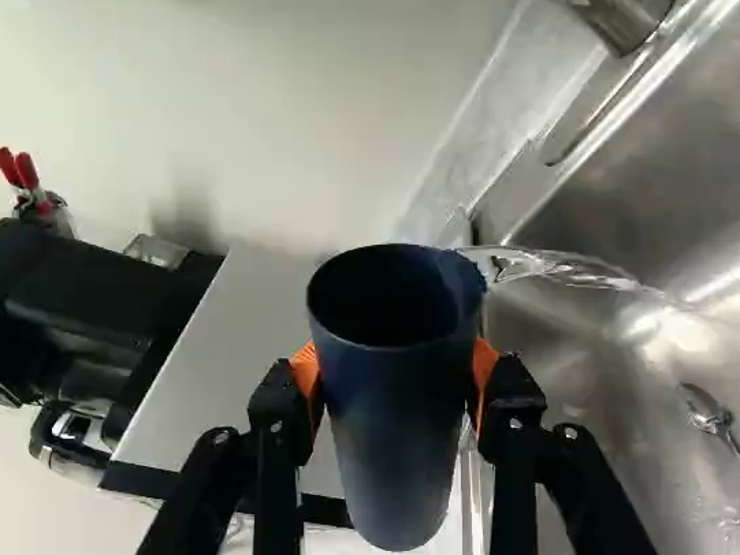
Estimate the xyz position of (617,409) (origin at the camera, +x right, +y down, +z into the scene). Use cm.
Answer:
(27.2, 14.5, 33.6)

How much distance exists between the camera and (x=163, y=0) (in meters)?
0.394

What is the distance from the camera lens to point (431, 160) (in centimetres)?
46.4

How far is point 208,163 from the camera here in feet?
1.816

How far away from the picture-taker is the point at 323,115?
0.465m

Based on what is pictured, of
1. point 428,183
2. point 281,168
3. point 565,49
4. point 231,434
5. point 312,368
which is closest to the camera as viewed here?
point 231,434

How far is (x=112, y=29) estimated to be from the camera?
0.426 metres

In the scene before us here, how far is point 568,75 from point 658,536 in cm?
47.5

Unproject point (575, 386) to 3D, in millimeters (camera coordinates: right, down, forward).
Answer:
(228, 121, 345)

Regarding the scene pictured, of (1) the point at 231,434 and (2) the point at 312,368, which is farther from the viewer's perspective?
(2) the point at 312,368

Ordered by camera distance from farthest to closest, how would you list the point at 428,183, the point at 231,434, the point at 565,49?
1. the point at 428,183
2. the point at 565,49
3. the point at 231,434

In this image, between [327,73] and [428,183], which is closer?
[327,73]

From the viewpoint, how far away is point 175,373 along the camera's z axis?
1.370ft

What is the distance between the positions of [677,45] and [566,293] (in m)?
0.251

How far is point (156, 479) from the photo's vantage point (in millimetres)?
344

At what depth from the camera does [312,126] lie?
48.0 cm

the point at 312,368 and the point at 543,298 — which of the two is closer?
the point at 312,368

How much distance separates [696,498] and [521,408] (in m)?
0.332

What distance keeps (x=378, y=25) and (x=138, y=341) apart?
50.0 cm

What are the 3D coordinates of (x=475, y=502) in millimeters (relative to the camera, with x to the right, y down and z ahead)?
(90, 193, 269)

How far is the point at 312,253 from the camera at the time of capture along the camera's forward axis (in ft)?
2.211

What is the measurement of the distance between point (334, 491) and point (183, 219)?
21.69 inches

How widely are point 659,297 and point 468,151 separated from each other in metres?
0.292
